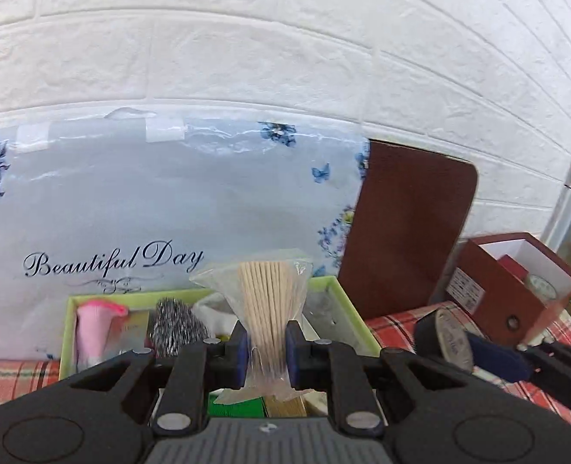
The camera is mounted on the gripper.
Query: Depth estimate for the green box at pixel (352, 316), please. Measure in mm.
Result: Approximately 314 mm.
Query: Which is nearest the camera out of the steel scourer at pixel (175, 328) and the surface at (433, 111)?
Result: It looks like the steel scourer at pixel (175, 328) is nearer.
Query: What's the z-distance of the white brick wall at pixel (272, 44) from the camera? Measure in mm.
Result: It's roughly 236 mm from the lens.
Query: what is the distance from camera to the surface at (316, 147) minus the distance to the surface at (157, 79)
Measure in mm.
Result: Just about 58 mm.
